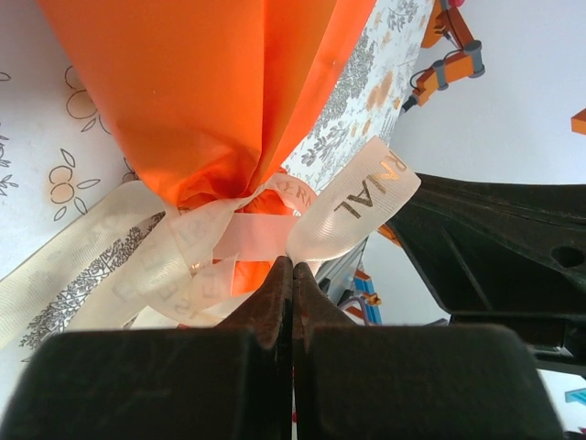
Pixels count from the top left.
depth from camera for the surface at 406,215
(a) 5.7 cm
(b) 9.4 cm
(c) 15.5 cm
(d) 25.4 cm
c
Estimate the camera's range to the surface at 248,304.
(a) 4.6 cm
(b) 9.5 cm
b
How far away from the viewer does the surface at 376,357 sit?
(a) 3.2 cm
(b) 6.5 cm
a
Which is nearest the camera out of the surface at 273,171 and the surface at 121,60?
(a) the surface at 121,60
(b) the surface at 273,171
a
How far off is the surface at 244,155 from whoever took this picture?
(a) 43.3 cm
(b) 29.8 cm
(c) 20.6 cm
(d) 14.2 cm
d
